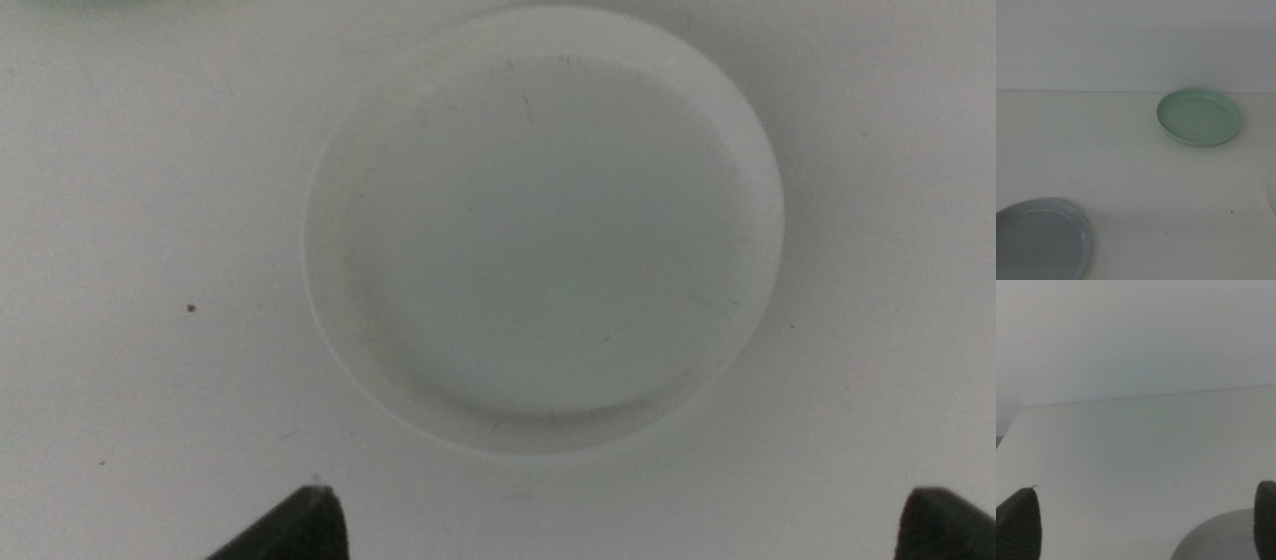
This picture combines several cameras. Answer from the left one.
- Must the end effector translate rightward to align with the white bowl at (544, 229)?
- no
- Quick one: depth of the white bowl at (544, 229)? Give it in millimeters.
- The depth is 370 millimeters.
